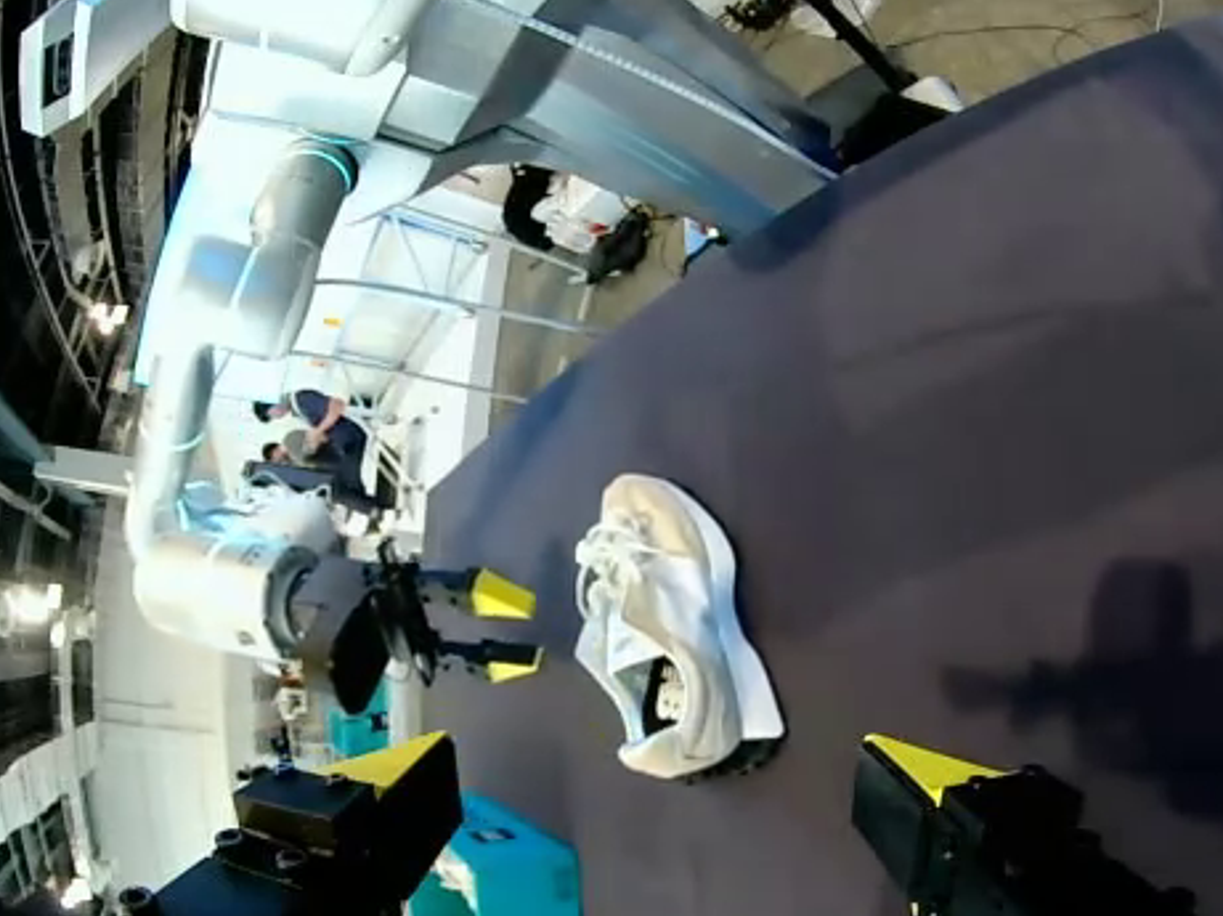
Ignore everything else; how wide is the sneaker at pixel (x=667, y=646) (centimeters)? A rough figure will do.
About 13 cm across.
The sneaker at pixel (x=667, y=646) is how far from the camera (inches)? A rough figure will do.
The sneaker at pixel (x=667, y=646) sits about 16 in away.
